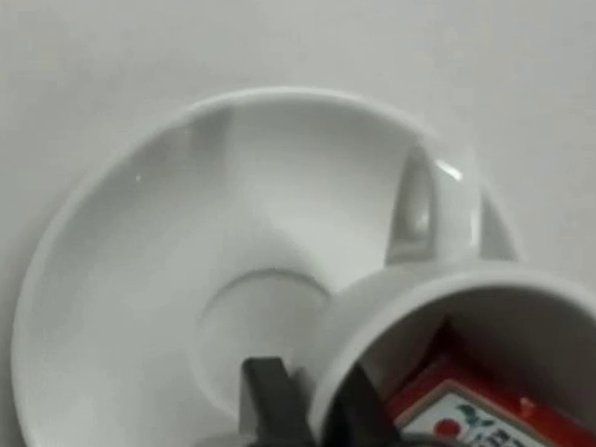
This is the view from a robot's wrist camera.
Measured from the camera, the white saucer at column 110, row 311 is 8 in away.
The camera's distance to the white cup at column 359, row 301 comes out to 7 in.
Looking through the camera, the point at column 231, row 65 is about 8 in away.
